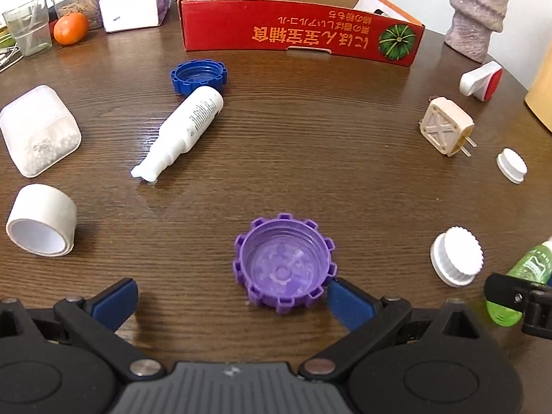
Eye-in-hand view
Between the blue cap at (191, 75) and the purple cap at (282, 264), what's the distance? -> That's roughly 8.7 inches.
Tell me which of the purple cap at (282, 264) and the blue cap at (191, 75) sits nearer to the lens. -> The purple cap is nearer the lens.
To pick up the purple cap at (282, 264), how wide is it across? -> Approximately 2.1 inches.
